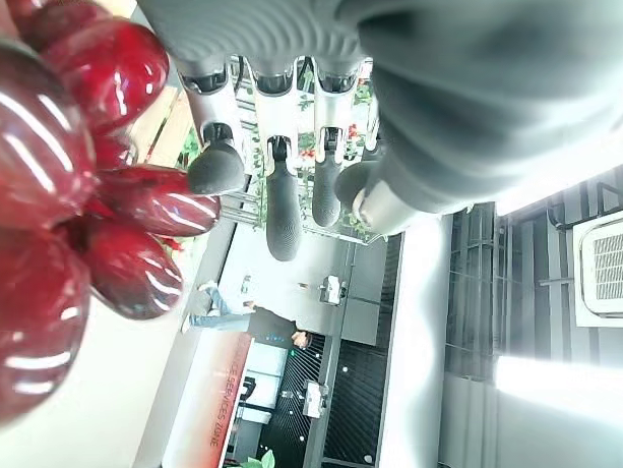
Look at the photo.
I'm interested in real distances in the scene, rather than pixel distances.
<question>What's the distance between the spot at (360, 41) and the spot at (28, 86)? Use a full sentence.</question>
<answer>Going straight from the spot at (360, 41) to the spot at (28, 86) covers 7.5 cm.</answer>
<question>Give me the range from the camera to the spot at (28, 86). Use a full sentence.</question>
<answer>In this image, the depth of the spot at (28, 86) is roughly 7.5 cm.</answer>
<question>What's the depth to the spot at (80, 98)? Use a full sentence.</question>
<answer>The depth of the spot at (80, 98) is 9.9 cm.</answer>
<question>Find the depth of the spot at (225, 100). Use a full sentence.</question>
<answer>Measured from the camera, the spot at (225, 100) is 12.5 cm away.</answer>
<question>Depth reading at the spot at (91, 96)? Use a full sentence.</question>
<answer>The picture puts the spot at (91, 96) at a depth of 10.0 cm.</answer>
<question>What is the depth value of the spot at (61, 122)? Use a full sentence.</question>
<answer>From where the picture was taken, the spot at (61, 122) is about 8.0 cm away.</answer>
